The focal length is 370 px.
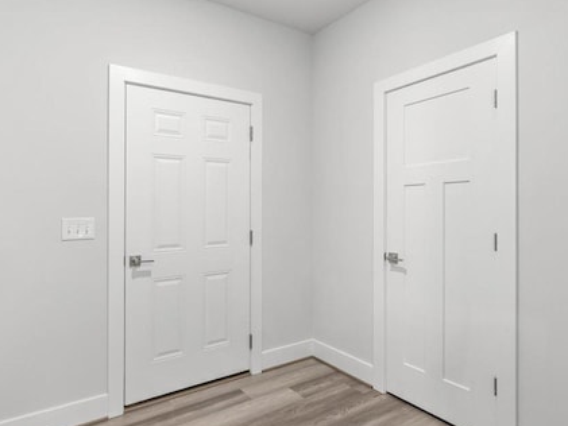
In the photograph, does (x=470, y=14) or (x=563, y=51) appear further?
(x=470, y=14)

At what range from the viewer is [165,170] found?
2488mm

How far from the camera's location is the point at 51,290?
6.82ft

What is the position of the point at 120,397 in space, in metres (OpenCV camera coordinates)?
(-1.03, 1.16, 2.27)

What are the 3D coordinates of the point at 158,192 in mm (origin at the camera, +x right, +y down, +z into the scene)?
(-857, -143, 2463)

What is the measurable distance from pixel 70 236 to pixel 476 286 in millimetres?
2359

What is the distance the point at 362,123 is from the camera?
2.81 metres

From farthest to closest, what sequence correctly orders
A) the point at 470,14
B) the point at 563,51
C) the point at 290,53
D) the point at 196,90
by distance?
the point at 290,53 > the point at 196,90 > the point at 470,14 > the point at 563,51

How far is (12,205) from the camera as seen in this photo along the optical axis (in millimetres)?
1969

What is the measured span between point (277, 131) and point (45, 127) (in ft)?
5.44

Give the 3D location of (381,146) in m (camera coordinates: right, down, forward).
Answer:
(0.69, -0.48, 2.64)

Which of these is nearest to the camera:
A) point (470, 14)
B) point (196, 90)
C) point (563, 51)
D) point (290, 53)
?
point (563, 51)

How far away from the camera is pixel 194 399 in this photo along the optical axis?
2.46 meters

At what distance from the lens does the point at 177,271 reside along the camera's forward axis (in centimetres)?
254

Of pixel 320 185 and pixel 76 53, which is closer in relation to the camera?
pixel 76 53

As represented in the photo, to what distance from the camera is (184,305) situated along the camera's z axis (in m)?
2.57

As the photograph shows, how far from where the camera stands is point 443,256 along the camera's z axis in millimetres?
2257

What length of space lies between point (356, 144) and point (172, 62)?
1.47 metres

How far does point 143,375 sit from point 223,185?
141 cm

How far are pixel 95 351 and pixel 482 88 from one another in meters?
2.73

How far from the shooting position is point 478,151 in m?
2.07

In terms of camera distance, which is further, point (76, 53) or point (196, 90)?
point (196, 90)

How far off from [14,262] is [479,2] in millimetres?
2952
